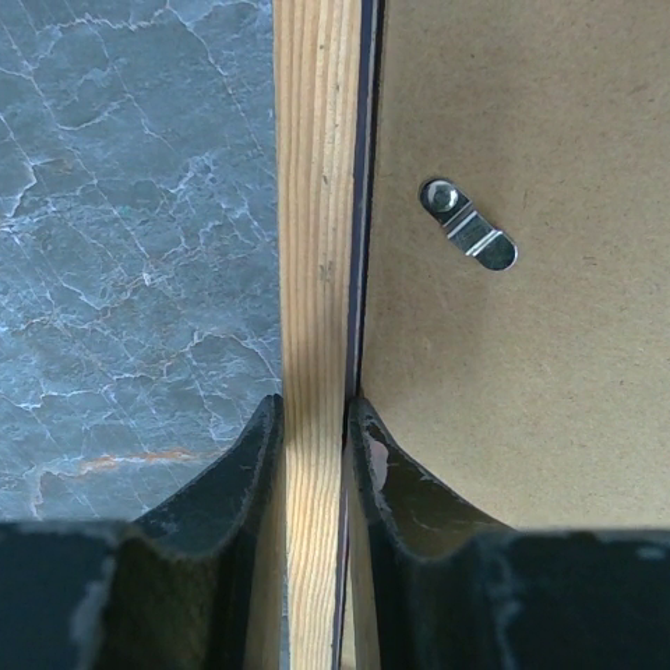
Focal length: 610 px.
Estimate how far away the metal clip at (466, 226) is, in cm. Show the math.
True span ≈ 2.6 cm
Endpoints: (424, 184), (507, 267)
Span in the image = sqrt((507 - 424)^2 + (267 - 184)^2) = 117 px
Depth = focal length * true span / span in the image = 610 * 2.6 / 117 = 13.6 cm
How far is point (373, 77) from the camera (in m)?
0.116
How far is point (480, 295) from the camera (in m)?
0.137
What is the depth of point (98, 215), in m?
0.152
